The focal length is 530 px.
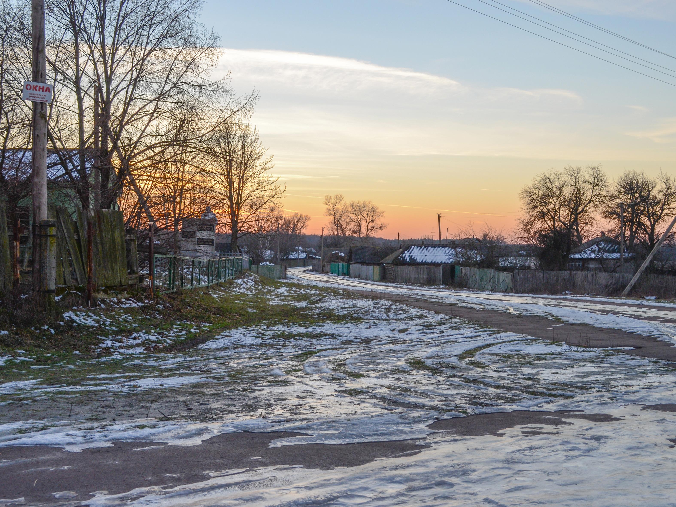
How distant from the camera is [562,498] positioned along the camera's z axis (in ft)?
11.3

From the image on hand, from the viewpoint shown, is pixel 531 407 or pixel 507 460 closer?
pixel 507 460

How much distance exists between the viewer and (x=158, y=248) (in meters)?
17.2

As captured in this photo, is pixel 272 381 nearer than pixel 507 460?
No

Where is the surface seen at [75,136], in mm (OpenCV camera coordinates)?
(-7837, -3489, 16012)

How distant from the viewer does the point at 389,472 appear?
3.97 meters

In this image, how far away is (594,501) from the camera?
3.37 m

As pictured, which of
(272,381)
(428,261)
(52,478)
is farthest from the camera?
(428,261)

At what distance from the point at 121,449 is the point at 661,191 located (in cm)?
6143

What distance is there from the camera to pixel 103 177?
1546 cm

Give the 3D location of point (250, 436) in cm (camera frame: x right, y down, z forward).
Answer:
(-80, 166, 486)

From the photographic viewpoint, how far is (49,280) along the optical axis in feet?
34.8

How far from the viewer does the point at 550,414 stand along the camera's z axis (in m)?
5.66

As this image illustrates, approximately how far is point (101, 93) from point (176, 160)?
2.92 metres

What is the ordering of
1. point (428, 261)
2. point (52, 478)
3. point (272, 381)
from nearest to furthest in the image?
1. point (52, 478)
2. point (272, 381)
3. point (428, 261)

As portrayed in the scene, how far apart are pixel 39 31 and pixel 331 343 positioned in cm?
851

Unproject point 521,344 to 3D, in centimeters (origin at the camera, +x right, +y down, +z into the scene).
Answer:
(377, 188, 1089)

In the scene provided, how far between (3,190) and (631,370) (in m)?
14.1

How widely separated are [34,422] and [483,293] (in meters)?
28.2

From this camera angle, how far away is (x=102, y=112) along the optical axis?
1563 cm

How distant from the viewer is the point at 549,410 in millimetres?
5817

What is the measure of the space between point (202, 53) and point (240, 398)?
45.5 ft

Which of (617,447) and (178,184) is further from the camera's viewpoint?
(178,184)
